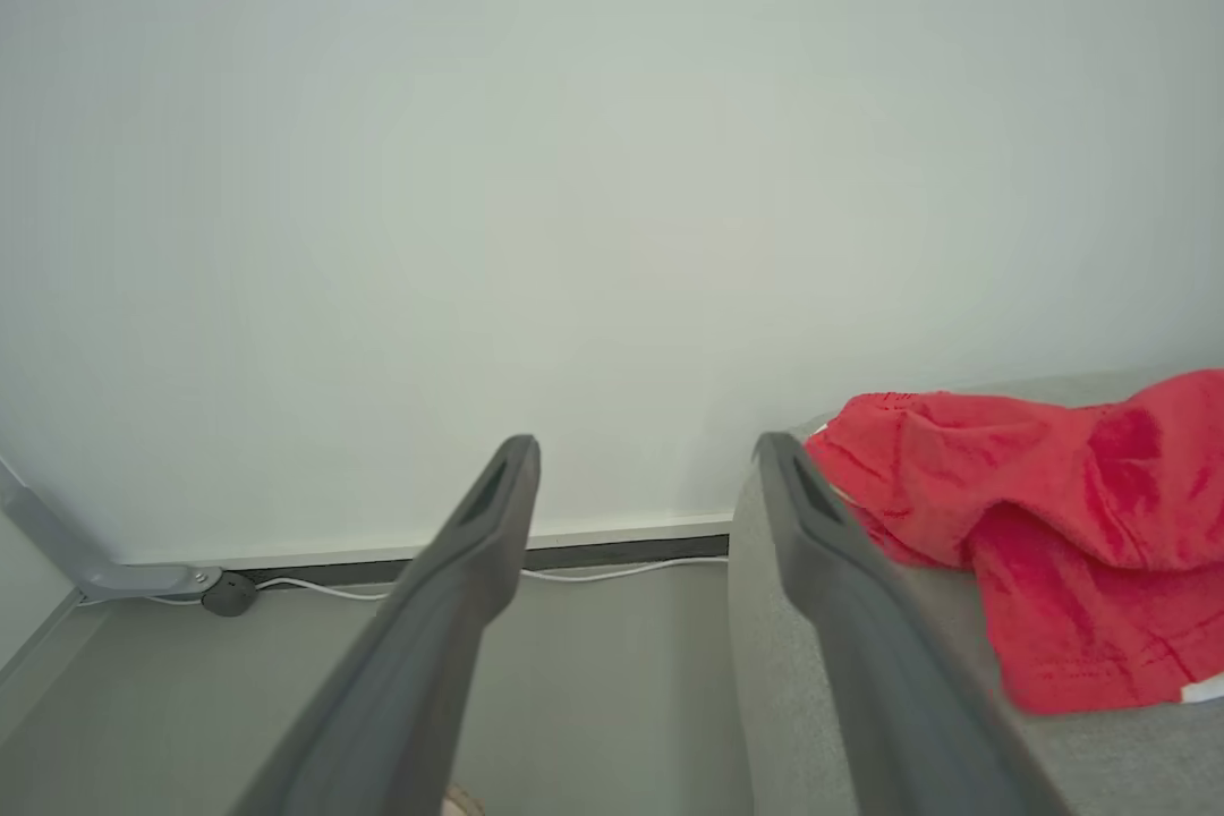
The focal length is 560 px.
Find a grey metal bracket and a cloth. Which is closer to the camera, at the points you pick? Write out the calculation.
Grey metal bracket: pixel (109, 579), depth ≈ 67.0 cm
Cloth: pixel (1141, 517), depth ≈ 18.7 cm
Depths: 18.7 < 67.0
Answer: cloth
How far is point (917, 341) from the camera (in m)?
0.53
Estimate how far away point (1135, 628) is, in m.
0.19
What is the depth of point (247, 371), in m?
0.55
